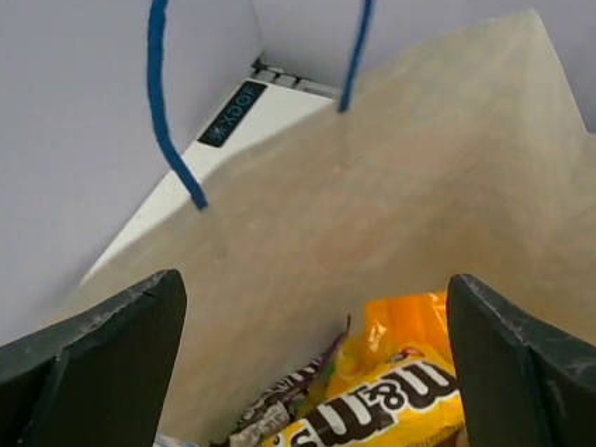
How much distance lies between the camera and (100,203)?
1.819 ft

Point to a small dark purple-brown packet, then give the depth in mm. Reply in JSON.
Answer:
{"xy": [280, 408], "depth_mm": 335}

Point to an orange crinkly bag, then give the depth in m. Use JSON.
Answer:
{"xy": [406, 324], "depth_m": 0.297}

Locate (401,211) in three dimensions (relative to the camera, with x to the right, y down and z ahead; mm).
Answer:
(62, -7, 325)

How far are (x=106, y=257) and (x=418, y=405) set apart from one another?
39.5 cm

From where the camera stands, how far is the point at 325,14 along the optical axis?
0.63 metres

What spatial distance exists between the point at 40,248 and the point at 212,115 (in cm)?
25.2

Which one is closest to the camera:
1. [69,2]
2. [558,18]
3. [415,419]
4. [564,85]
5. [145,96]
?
[564,85]

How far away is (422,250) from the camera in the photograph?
0.36 m

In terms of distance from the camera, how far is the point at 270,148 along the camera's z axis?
0.24 metres

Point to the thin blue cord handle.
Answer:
(156,27)

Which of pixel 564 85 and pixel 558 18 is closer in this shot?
pixel 564 85

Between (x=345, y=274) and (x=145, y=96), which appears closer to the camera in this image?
(x=345, y=274)

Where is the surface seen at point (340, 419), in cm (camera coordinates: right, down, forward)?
(2.1, 9.6, 27.0)

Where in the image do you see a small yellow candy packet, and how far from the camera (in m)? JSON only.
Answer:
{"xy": [357, 436], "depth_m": 0.263}

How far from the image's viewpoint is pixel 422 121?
27.2 centimetres

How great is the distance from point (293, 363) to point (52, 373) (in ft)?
0.97

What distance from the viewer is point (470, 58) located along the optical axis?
24.9cm

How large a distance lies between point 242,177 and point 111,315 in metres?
0.13

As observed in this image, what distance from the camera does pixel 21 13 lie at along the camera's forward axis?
42.5 centimetres

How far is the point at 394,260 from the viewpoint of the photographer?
36.1cm
